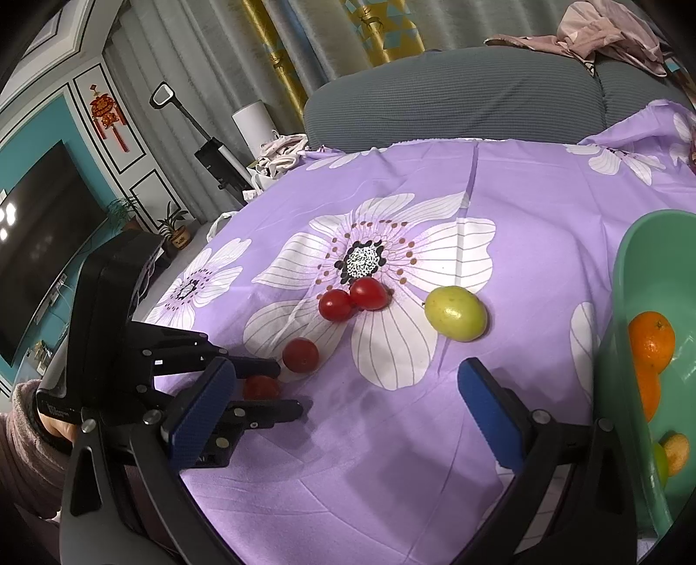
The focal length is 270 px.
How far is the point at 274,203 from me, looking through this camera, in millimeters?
504 millimeters

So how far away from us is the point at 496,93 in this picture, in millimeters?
364 millimeters

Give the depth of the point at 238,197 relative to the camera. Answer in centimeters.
135.9 centimeters

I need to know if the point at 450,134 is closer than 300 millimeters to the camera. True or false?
False

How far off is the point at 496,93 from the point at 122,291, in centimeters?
60.5 centimeters

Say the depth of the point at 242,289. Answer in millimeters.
279 millimeters

